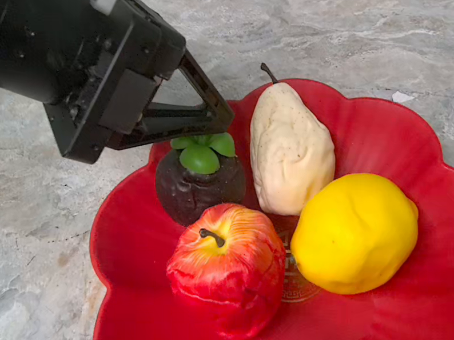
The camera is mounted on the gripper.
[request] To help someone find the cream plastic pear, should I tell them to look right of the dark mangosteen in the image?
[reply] yes
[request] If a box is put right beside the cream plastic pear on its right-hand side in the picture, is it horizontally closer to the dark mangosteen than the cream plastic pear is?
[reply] no
